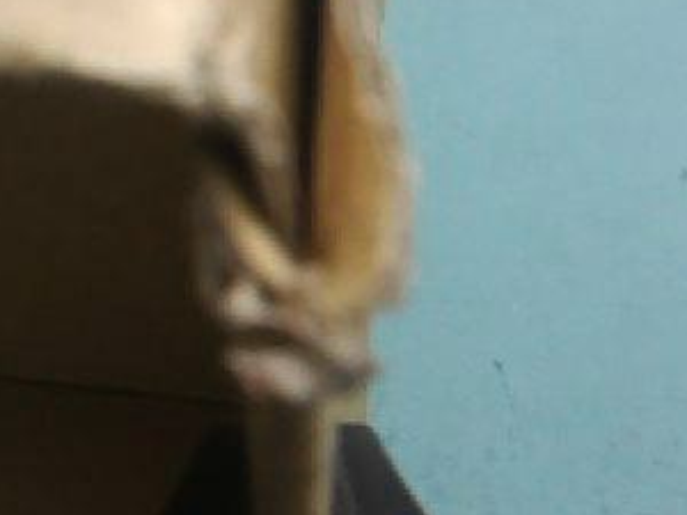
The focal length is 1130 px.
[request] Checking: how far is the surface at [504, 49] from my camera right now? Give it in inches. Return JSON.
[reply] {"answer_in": 14.5}
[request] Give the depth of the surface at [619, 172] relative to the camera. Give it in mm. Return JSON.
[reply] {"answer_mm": 340}
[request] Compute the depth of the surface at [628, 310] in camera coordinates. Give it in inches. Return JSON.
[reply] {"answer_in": 12.2}
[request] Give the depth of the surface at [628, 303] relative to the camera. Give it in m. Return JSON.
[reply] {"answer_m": 0.312}
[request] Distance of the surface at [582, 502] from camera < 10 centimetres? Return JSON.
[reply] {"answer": false}
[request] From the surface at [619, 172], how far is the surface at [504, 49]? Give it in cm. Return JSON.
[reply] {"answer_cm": 5.8}
